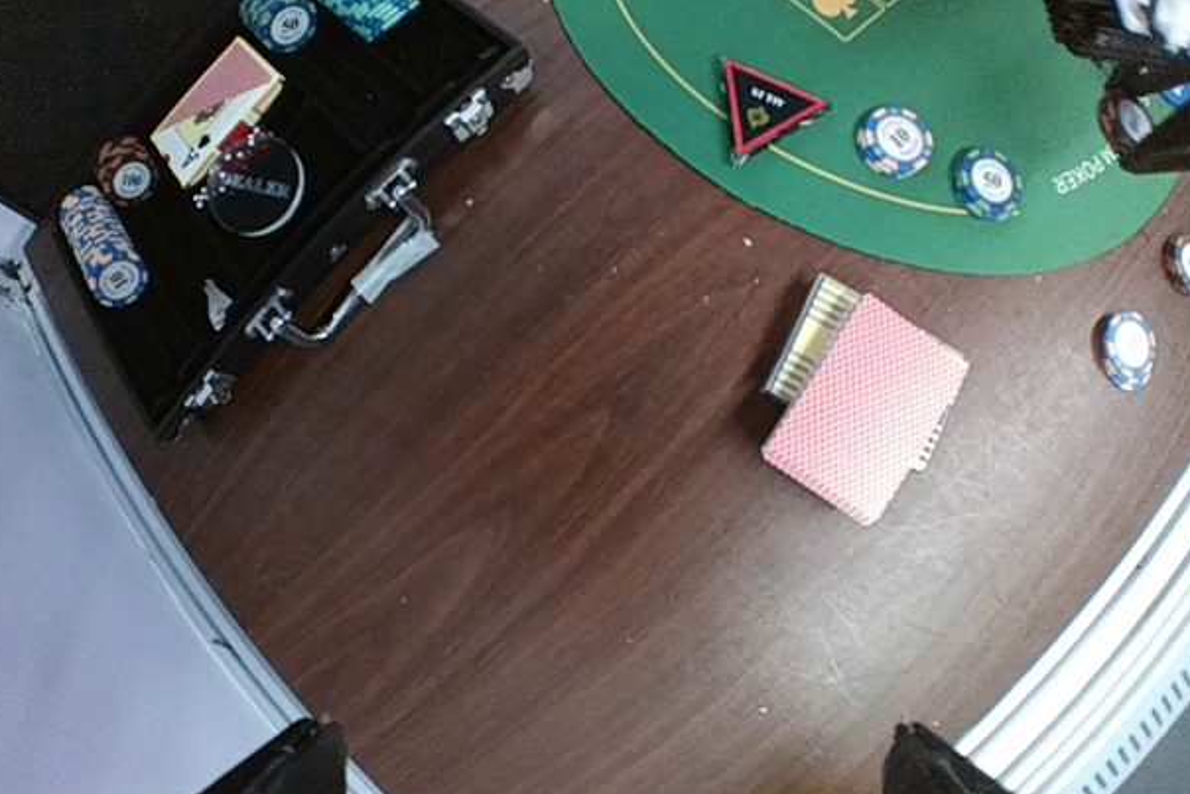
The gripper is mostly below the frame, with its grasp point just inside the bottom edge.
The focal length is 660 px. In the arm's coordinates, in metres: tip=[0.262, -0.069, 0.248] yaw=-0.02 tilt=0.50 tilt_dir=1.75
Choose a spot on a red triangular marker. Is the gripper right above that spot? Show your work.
Red triangular marker: at (771, 109)
Going straight down, the gripper lands at: (658, 563)
Error right in the image ≈ 0.063 m
Error up in the image ≈ 0.240 m
Image right, in the arm's axes = (cos(yaw), sin(yaw)) = (cos(-0.02), sin(-0.02)) = (1.000, -0.020)
Image up, in the arm's axes = (-sin(yaw), cos(yaw)) = (0.020, 1.000)
Move = error right × image right + error up × image up = 0.063 × (1.000, -0.020) + 0.240 × (0.020, 1.000) = (0.068, 0.239) m
Target = tip + move = (0.262, -0.069) + (0.068, 0.239) = (0.330, 0.170) m
Length of the move = √(0.068² + 0.239²) = 0.248 m
Lined up (within 0.02 m)? 0.248 ≥ 0.02, so no
